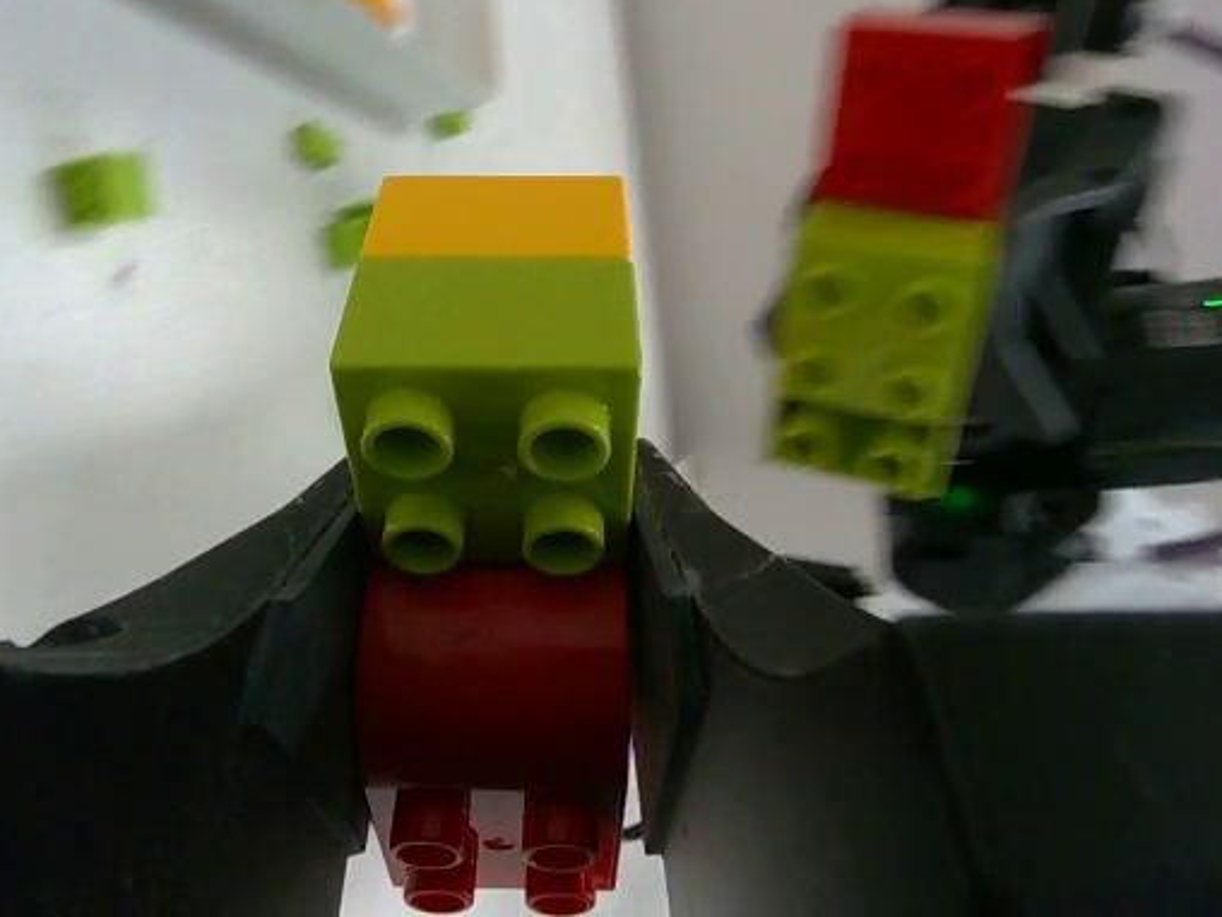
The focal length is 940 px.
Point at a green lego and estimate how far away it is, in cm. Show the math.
Position in the image: (99, 188)
Endpoints: (56, 199), (148, 181)
Apparent size = √((148 − 56)² + (199 − 181)²) = 94 px
Actual size ≈ 2.2 cm
Depth = focal length × actual size ÷ apparent size = 940 × 2.2 ÷ 94 = 22.0 cm
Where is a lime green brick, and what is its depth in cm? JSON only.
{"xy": [484, 374], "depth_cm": 9.9}
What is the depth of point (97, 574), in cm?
22.1
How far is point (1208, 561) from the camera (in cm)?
37.3
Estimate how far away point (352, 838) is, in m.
0.105
